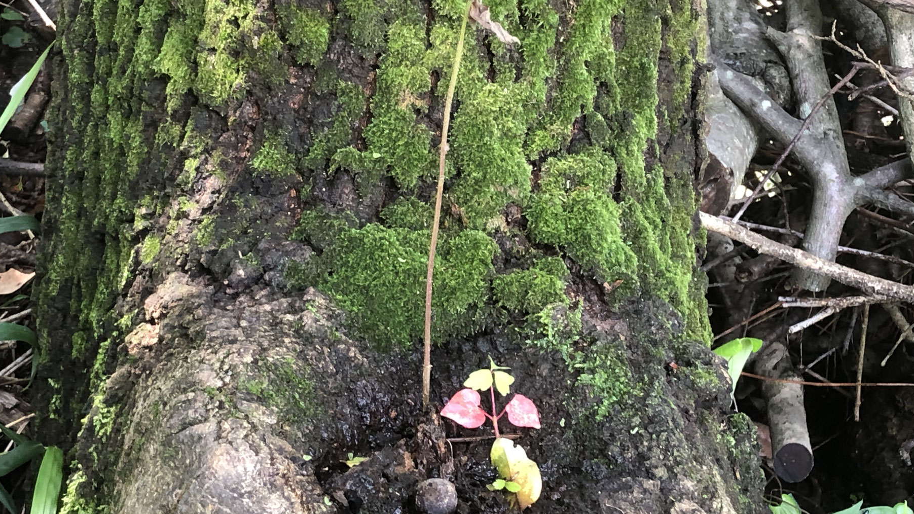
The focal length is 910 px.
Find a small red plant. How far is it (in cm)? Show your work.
Position in the image: (502, 448)
Edge pixels: (474, 371), (531, 503)
Span in pixels = sqrt((531 - 474)^2 + (503 - 371)^2) = 144 px
Real span: about 7.1 cm
Distance = focal length * real span / span in pixels = 910 * 7.1 / 144 = 44.9 cm
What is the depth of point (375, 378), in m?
0.48
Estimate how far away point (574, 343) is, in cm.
48.7
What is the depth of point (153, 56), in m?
0.53
